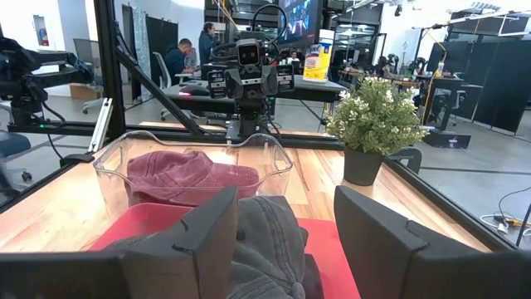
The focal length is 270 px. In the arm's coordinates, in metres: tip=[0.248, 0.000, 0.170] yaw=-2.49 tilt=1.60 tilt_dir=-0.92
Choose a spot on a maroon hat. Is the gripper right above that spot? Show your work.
Maroon hat: at (177, 178)
Going straight down, the gripper lands: below the picture
Offset right in the picture ~ -0.116 m
Offset up in the picture ~ 0.234 m
Picture right, in the arm's axes = (cos(yaw), sin(yaw)) = (cos(-2.49), sin(-2.49)) = (-0.795, -0.606)
Picture up, in the arm's axes = (-sin(yaw), cos(yaw)) = (0.606, -0.795)
Move = offset right * picture right + offset up * picture up = -0.116 * (-0.795, -0.606) + 0.234 * (0.606, -0.795) = (0.234, -0.116) m
New position = tip + move = (0.248, 0.000) + (0.234, -0.116) = (0.482, -0.116) m
Length of the move = sqrt(0.234**2 + (-0.116)**2) = 0.261 m
Lined up (within 0.02 m)? 0.261 >= 0.02, so no
